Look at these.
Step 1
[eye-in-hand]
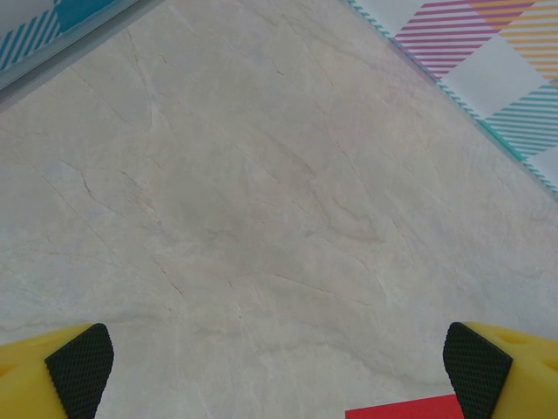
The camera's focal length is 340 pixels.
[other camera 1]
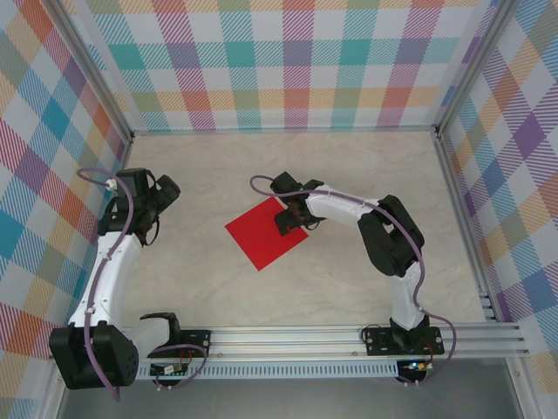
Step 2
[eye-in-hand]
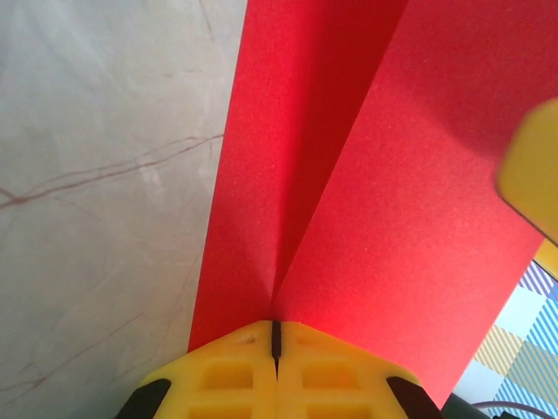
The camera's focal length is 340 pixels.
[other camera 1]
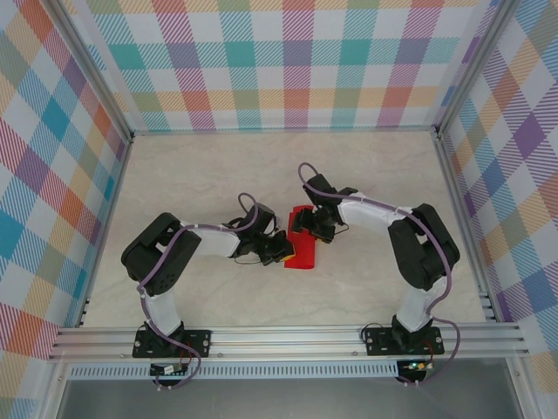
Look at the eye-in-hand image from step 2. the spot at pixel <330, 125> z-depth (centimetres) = 7
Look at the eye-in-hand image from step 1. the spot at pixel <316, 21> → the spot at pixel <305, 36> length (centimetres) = 3
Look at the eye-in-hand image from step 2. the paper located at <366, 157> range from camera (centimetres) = 7
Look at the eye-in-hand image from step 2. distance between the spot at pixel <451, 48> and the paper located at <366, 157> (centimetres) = 3
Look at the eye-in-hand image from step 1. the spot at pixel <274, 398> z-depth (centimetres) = 27
